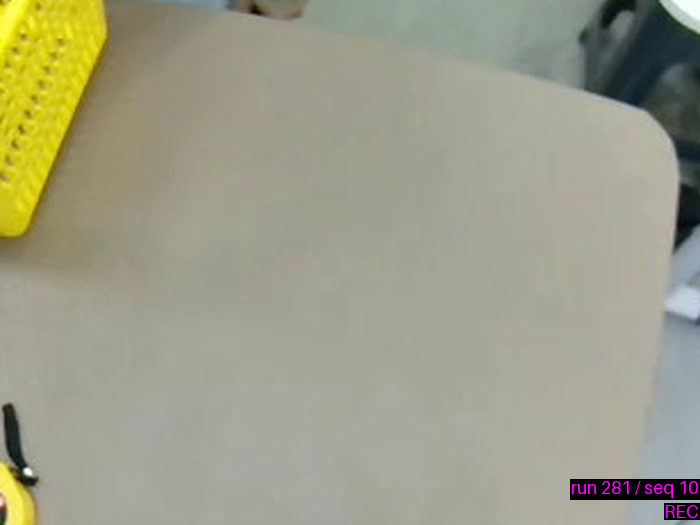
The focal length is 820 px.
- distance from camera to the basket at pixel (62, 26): 20.1 inches
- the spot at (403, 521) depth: 20.2 inches
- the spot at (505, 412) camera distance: 21.2 inches
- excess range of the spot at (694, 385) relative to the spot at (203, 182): 34.6 inches
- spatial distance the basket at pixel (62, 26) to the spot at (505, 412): 15.3 inches
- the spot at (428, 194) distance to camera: 23.2 inches
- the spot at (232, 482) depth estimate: 20.4 inches
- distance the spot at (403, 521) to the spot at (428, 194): 9.0 inches
